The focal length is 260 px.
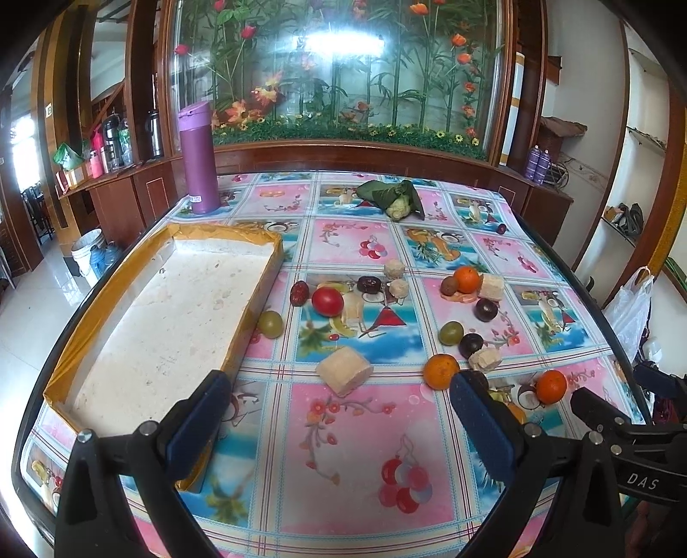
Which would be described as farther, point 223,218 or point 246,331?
point 223,218

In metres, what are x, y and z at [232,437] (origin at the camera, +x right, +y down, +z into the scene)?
(-0.082, 0.109, 0.171)

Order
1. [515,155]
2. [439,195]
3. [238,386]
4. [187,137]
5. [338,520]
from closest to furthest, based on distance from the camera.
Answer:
[338,520] → [238,386] → [187,137] → [439,195] → [515,155]

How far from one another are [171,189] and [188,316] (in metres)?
1.36

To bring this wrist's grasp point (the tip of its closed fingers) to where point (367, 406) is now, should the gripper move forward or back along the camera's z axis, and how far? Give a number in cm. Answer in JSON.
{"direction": "forward", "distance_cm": 7.0}

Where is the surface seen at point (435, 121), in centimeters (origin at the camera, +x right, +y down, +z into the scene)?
(51.0, -92.5, 111.0)

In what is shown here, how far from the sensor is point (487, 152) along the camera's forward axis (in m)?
1.15

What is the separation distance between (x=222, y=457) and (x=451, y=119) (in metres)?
1.58

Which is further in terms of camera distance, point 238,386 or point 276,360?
point 276,360

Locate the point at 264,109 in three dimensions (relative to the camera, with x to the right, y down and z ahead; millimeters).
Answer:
(-368, -918, 1026)

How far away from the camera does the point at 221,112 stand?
1.00 meters

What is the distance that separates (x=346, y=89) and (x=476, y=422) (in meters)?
1.41

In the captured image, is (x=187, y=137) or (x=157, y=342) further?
(x=187, y=137)

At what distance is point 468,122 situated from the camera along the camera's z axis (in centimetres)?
108.3

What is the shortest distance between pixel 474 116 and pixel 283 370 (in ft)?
5.09

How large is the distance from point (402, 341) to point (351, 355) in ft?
0.24

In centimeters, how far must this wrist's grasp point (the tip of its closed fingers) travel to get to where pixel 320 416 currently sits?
8.7

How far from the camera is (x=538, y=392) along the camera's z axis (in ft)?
0.63

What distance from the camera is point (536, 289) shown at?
32.7cm

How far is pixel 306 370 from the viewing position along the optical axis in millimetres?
223

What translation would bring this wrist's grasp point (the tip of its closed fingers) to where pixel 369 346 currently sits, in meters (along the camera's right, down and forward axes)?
(0.029, 0.013, 0.116)

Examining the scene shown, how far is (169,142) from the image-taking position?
1024 millimetres

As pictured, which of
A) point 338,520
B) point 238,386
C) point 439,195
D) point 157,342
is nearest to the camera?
point 338,520

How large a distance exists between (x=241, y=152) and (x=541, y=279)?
1.32 meters

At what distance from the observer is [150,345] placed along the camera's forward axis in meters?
0.22

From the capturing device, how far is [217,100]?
96.6 cm

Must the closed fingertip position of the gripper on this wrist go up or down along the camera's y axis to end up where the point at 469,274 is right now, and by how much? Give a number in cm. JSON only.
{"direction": "up", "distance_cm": 6.2}
